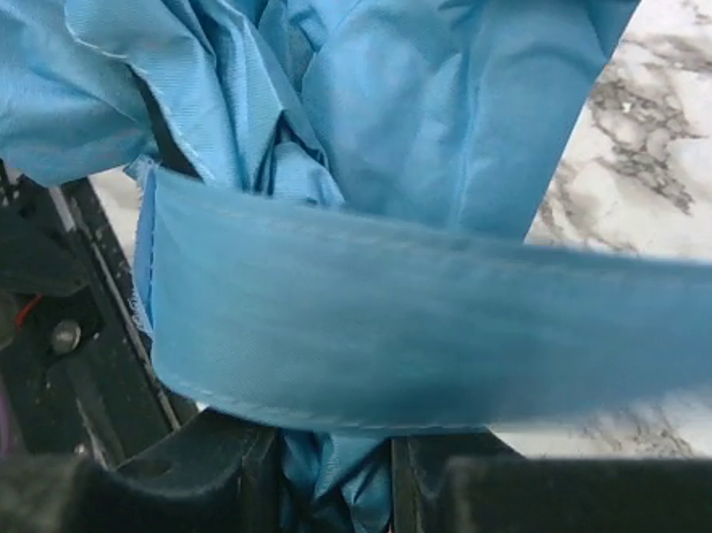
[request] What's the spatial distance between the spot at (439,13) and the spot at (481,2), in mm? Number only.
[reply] 9
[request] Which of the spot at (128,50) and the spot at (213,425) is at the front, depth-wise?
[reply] spot at (213,425)
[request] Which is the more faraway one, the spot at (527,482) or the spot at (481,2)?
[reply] spot at (481,2)
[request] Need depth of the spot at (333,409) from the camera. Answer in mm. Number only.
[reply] 93
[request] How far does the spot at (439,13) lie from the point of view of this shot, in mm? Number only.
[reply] 107
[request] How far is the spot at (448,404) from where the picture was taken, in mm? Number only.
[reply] 100
